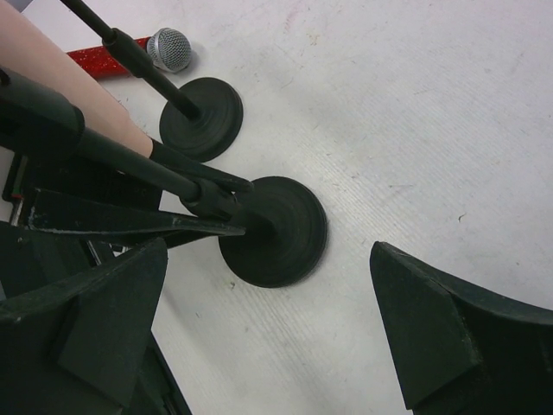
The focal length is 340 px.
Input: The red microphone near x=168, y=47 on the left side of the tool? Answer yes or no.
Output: yes
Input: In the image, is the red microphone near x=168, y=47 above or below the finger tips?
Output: above
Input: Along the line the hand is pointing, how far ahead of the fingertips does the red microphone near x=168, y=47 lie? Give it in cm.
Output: 33.1 cm
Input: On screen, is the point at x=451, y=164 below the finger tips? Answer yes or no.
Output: no
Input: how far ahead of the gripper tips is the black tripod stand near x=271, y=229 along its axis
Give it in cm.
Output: 11.4 cm
